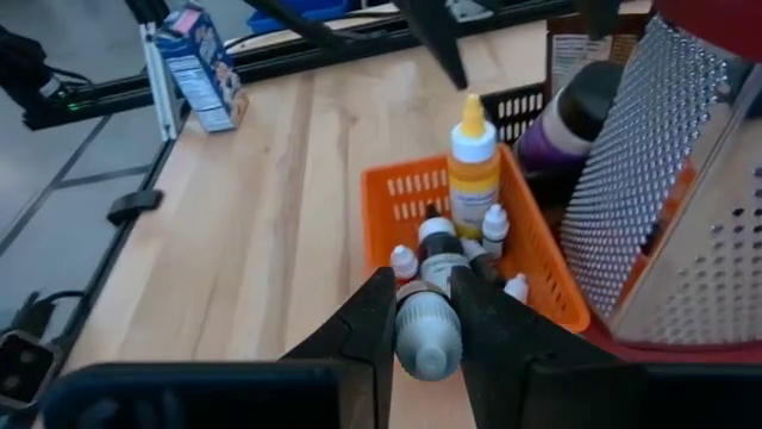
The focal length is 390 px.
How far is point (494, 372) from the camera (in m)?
0.07
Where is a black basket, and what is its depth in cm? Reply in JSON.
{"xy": [514, 106], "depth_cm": 34.3}
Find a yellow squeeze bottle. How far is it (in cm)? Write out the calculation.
Pixel: (474, 155)
Edge pixels: (448, 166), (499, 166)
Span in pixels = 499 − 448 = 51 px
Physical span ≈ 3.3 cm
Distance = focal length × physical span ÷ span in pixels = 390 × 3.3 ÷ 51 = 25.2 cm
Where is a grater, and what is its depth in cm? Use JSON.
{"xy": [662, 224], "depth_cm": 16.7}
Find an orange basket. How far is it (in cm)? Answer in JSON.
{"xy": [403, 186], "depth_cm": 30.5}
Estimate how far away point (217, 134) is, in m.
0.49
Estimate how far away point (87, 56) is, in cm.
296.0
